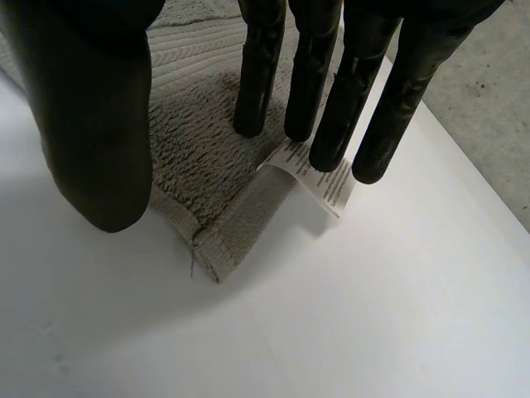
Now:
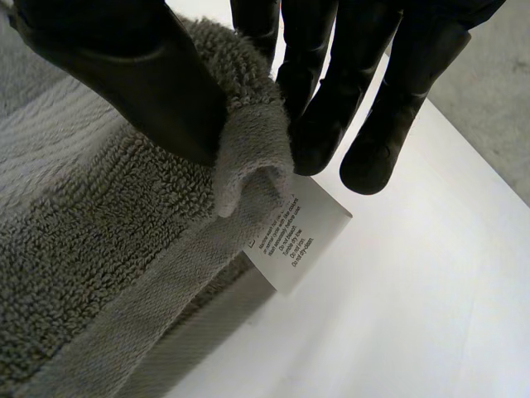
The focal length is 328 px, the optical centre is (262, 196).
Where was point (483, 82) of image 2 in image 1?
out of view
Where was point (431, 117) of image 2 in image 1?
[506, 216]
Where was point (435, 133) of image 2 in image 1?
[514, 233]
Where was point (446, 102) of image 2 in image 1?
[519, 204]
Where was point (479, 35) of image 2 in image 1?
out of view
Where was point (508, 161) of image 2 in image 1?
out of view
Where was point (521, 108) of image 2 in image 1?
out of view
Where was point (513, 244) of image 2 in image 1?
out of view
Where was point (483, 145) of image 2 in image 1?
out of view
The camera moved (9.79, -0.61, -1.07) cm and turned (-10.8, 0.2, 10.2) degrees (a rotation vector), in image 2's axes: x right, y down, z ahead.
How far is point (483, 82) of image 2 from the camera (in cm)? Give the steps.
Match in image 1: out of view, so can't triangulate
Estimated depth: about 45.8 cm
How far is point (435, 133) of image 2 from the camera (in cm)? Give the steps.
Match in image 1: (514, 233)
Lens distortion: small
Without the rotation = (514, 233) rotated by (10.8, -0.2, -10.2) degrees = (512, 126)
Parallax in x = 512 - 435 = 77 px
Pixels from centre = 512 - 262 = 250 px
Depth = (focal length * move right - pixels from centre * move ahead) / parallax = (328 * 9.79 - 250 * (-1.07)) / 77 = (3211.12 - (-267.5)) / 77 = 3478.62 / 77 = 45.2 cm
